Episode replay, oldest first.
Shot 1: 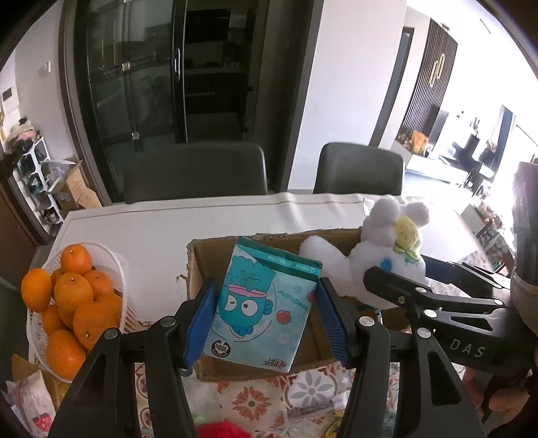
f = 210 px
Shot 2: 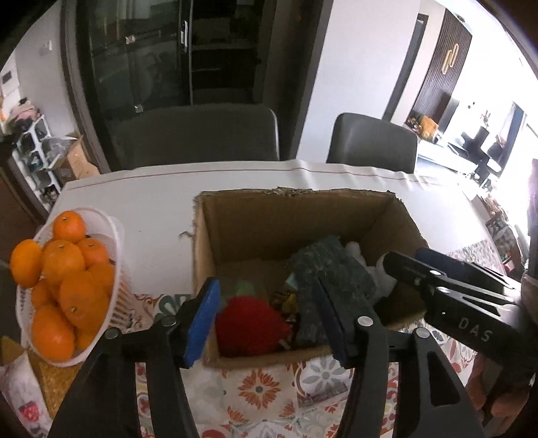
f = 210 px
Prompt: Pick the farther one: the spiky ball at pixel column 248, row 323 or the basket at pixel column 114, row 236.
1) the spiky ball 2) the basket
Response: 2)

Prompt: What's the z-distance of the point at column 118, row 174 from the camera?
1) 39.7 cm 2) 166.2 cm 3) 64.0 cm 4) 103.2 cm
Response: 1)

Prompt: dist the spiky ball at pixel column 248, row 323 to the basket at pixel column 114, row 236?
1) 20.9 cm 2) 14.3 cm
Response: 1)

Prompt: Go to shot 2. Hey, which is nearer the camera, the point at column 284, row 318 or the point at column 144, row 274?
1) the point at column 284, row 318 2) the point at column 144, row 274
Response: 1)

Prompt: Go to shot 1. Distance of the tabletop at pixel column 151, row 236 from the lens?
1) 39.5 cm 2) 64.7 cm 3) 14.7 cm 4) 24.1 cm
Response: 1)

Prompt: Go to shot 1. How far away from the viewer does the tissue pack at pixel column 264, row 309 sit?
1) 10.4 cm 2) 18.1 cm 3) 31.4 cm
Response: 1)

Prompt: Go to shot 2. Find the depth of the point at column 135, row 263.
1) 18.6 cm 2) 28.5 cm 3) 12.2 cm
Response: 2)

